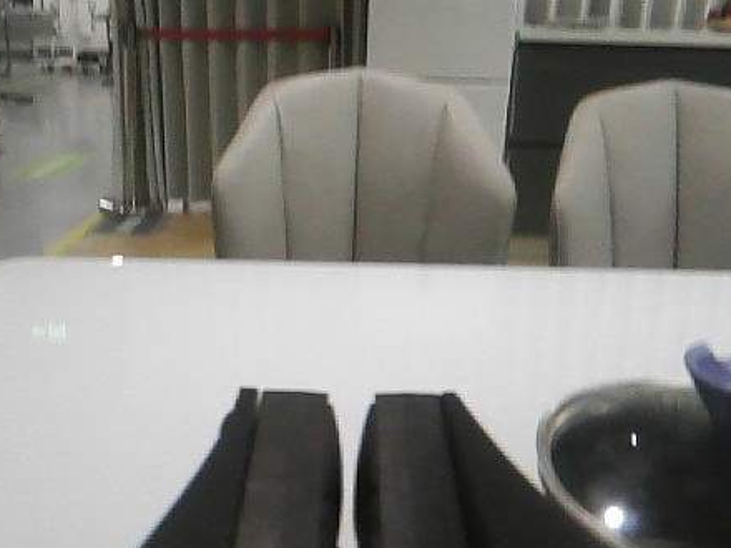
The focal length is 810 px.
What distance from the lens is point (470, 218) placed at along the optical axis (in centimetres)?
121.9

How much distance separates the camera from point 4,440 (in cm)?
51.2

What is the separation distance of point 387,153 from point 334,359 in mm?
677

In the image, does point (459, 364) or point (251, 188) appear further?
point (251, 188)

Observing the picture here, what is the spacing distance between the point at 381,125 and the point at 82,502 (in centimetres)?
91.6

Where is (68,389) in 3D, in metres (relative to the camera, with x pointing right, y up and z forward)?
(-0.211, -0.082, 0.581)

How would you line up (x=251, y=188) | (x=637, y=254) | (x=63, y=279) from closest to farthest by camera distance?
1. (x=63, y=279)
2. (x=251, y=188)
3. (x=637, y=254)

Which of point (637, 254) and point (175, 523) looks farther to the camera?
point (637, 254)

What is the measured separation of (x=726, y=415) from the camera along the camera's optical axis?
324mm

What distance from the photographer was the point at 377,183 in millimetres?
1277

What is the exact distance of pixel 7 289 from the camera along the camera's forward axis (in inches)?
29.87

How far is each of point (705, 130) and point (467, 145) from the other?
379 millimetres

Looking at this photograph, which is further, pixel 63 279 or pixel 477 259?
pixel 477 259

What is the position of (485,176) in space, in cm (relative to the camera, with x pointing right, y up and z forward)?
(17.8, 14.4, 120.6)

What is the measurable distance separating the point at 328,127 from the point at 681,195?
564mm

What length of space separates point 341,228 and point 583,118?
411 millimetres

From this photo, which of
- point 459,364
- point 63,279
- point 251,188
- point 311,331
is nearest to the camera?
point 459,364

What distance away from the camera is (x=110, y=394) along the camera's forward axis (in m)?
0.577

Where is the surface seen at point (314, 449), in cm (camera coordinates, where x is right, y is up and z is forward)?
(-0.6, -2.1, 9.7)

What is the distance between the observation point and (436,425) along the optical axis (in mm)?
103

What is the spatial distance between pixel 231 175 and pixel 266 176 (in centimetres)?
6.2

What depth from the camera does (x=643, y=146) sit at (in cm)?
127.2

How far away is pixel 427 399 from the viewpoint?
4.27 inches
